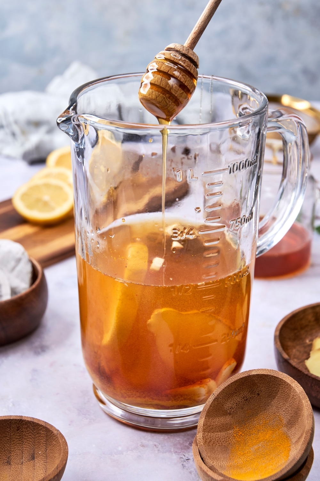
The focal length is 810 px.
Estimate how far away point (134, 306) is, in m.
0.431
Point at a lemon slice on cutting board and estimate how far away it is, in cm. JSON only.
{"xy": [44, 201], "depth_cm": 70.4}
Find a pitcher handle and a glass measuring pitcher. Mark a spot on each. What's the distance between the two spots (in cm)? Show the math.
Pitcher handle: pixel (288, 179), depth ≈ 48.9 cm
Glass measuring pitcher: pixel (172, 239), depth ≈ 46.5 cm
Offset across the image ≈ 7.8 cm
Depth offset = 48.9 − 46.5 = 2.4 cm
Straight-line distance = √(offset across the image² + depth offset²) = √(7.8² + 2.4²) = 8.2 cm
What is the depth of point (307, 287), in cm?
61.1
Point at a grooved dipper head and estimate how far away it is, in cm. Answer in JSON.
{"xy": [169, 81], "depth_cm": 41.4}
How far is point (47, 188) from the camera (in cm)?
72.0
